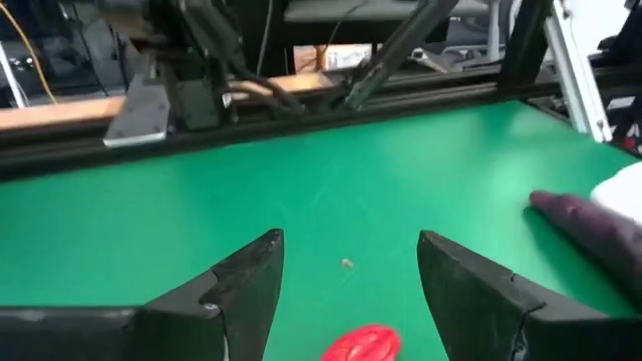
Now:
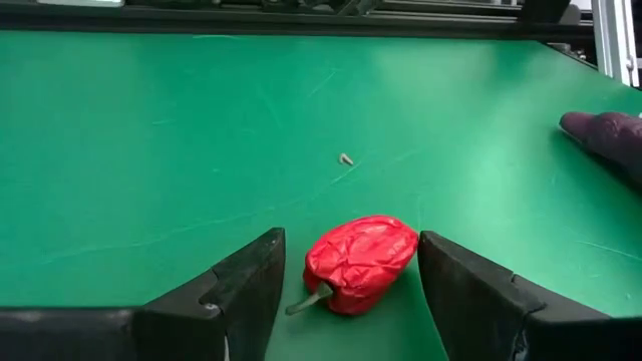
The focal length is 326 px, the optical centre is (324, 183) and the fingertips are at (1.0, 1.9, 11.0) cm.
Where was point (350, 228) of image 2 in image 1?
[350, 339]
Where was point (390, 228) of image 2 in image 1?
[380, 337]
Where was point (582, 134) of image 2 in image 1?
[547, 210]
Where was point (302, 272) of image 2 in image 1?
out of view
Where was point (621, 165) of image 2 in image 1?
[578, 240]
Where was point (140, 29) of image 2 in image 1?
[181, 150]
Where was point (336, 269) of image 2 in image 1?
out of view
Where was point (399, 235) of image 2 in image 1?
[386, 341]
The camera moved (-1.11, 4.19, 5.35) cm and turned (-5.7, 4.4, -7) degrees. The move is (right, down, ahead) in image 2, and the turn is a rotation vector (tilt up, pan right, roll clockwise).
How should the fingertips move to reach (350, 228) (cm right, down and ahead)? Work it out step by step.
Same point in image 1: (350, 339)
Lens distortion: small
Without the rotation = (350, 339) rotated by (5.7, -4.4, 7) degrees = (308, 301)
Disparity in y = 301 - 228 = 73 px
Pixels from centre = 301 - 183 = 118 px
Depth = (focal length * move down - pixels from centre * move ahead) / disparity = (326 * 4.19 - 118 * 5.35) / 73 = (1365.94 - 631.3) / 73 = 734.64 / 73 = 10.1 cm
Right of the camera = (x - centre x) * depth / focal length = (350 - 324) * 10.1 / 326 = 0.8 cm
Down from the camera = (y - centre y) * depth / focal length = (228 - 183) * 10.1 / 326 = 1.4 cm
From the fingertips = (right, down, depth) - fingertips = (0.8, 1.4, 10.1) - (1.0, 1.9, 11.0) = (-0.2, -0.5, -0.9) cm
Between the fingers? yes
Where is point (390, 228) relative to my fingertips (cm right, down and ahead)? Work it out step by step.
Same point in image 1: (380, 337)
Lens distortion: small
Without the rotation = (380, 337) rotated by (5.7, -4.4, 7) degrees = (337, 302)
Disparity in y = 302 - 228 = 74 px
Pixels from centre = 302 - 183 = 119 px
Depth = (focal length * move down - pixels from centre * move ahead) / disparity = (326 * 4.19 - 119 * 5.35) / 74 = (1365.94 - 636.65) / 74 = 729.29 / 74 = 9.9 cm
Right of the camera = (x - centre x) * depth / focal length = (390 - 324) * 9.9 / 326 = 2.0 cm
Down from the camera = (y - centre y) * depth / focal length = (228 - 183) * 9.9 / 326 = 1.4 cm
From the fingertips = (right, down, depth) - fingertips = (2.0, 1.4, 9.9) - (1.0, 1.9, 11.0) = (1.0, -0.5, -1.1) cm
Between the fingers? yes
